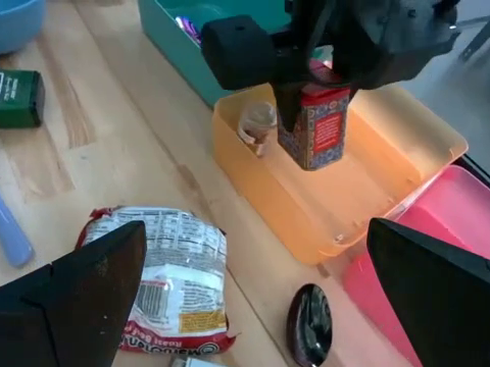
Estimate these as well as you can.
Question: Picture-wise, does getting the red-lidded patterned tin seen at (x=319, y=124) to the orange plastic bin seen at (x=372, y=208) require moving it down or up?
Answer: down

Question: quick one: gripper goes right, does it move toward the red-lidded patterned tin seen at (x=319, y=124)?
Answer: yes

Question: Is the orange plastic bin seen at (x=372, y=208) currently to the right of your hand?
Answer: yes

